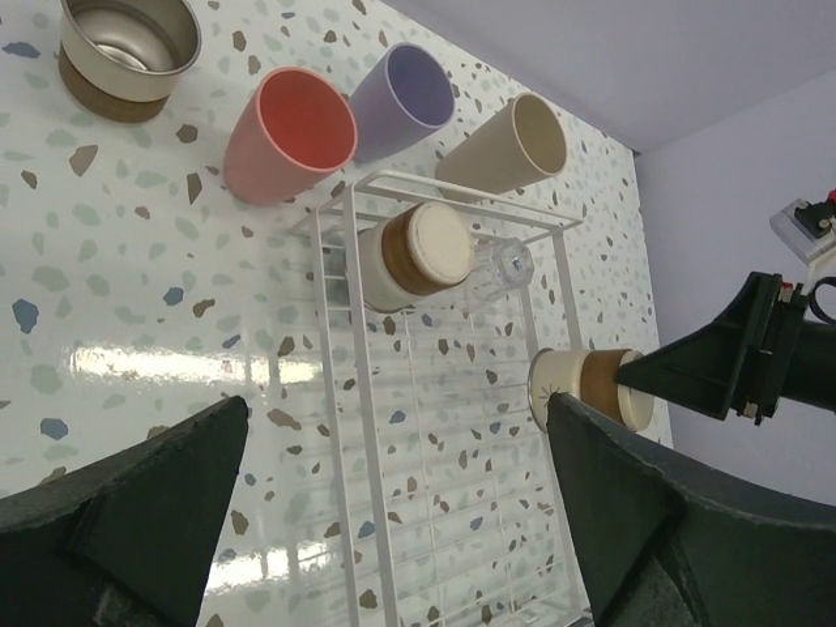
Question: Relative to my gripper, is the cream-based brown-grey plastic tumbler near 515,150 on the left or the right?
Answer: right

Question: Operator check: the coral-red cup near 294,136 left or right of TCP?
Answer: left

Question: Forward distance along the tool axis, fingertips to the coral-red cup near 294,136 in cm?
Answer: 30.0

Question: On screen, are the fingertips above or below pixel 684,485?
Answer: above

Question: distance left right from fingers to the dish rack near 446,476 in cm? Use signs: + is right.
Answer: 2.9

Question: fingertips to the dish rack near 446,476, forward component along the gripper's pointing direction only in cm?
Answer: 14.1

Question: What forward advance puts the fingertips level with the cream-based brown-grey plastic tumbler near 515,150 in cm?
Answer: 36.0

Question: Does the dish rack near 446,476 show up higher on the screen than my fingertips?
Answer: no

